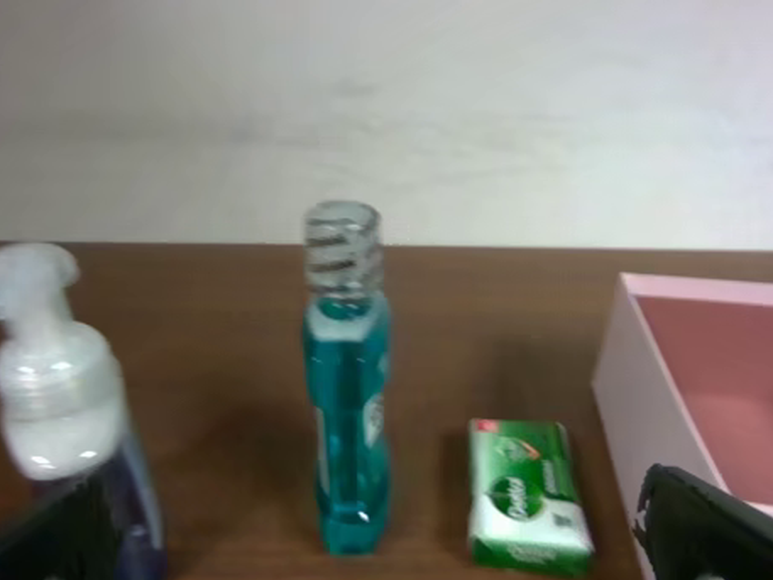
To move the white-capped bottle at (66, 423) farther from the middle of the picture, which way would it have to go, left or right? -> left
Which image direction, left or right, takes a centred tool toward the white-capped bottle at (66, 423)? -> left
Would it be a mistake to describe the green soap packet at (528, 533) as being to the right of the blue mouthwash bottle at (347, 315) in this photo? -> no
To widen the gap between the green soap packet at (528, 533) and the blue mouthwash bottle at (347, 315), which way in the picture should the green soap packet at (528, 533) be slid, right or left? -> right
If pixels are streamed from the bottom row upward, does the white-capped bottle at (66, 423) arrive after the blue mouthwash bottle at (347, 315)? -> no
